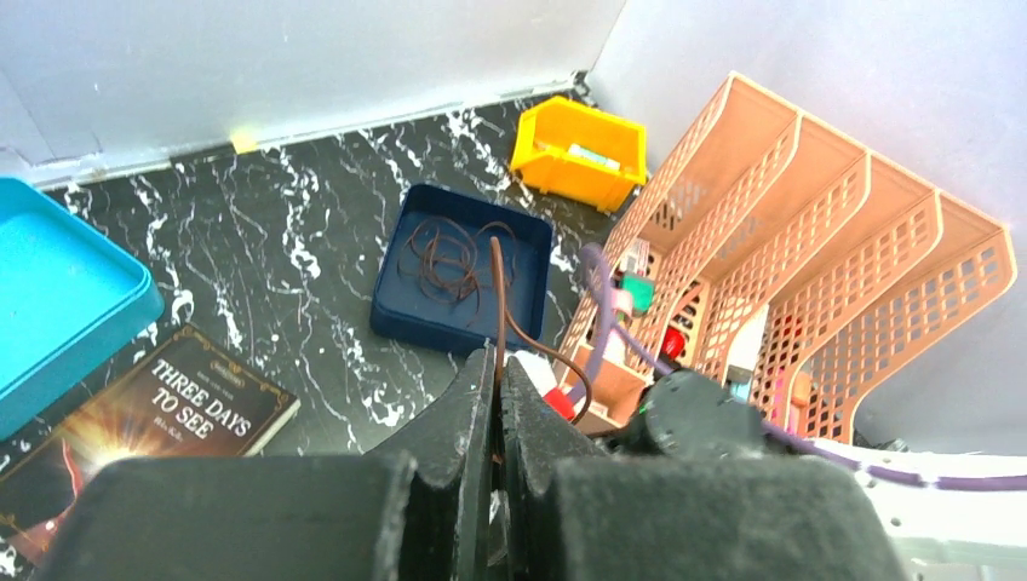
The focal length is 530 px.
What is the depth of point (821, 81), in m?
0.631
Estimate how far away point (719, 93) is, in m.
0.528
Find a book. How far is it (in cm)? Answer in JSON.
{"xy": [190, 406], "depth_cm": 47.8}
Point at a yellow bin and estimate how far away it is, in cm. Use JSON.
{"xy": [568, 138], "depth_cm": 79.6}
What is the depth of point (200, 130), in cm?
62.3
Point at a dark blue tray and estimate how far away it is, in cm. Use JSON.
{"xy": [416, 320], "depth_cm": 53.9}
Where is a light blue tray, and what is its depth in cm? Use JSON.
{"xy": [80, 295], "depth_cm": 50.6}
